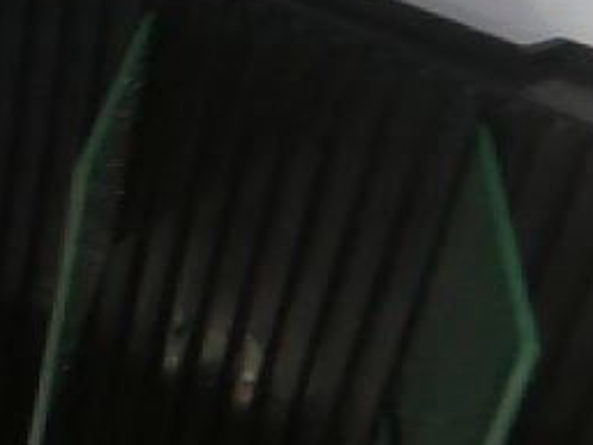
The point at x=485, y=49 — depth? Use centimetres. 23.8cm.
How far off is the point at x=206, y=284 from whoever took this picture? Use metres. 0.266m.
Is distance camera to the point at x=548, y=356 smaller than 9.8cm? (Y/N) N.
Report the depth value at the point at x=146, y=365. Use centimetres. 28.0cm.
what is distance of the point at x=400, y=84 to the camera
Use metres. 0.229m.
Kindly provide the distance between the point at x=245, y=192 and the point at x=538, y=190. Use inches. 2.6in.
